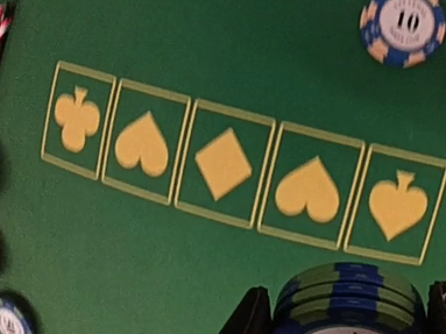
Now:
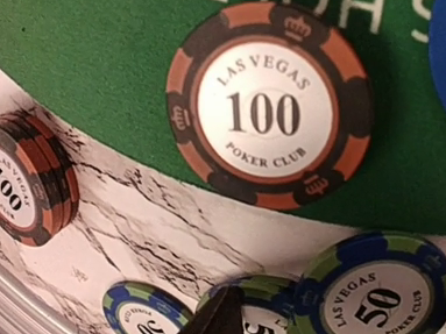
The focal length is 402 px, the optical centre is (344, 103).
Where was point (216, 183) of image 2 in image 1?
out of view
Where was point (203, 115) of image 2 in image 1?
out of view
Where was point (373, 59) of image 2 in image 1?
out of view
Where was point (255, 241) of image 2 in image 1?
out of view
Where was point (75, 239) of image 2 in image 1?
out of view
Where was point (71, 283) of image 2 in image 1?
out of view
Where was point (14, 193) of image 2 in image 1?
out of view
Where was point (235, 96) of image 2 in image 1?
out of view
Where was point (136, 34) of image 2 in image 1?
out of view
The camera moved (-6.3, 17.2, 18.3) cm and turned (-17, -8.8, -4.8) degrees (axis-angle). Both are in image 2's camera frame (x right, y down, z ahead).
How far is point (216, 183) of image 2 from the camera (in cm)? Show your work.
Match in image 1: out of view, so can't triangulate
Depth by eye ≈ 7.6 cm
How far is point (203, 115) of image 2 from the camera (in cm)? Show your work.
Match in image 1: out of view, so can't triangulate
Depth by eye ≈ 7.3 cm
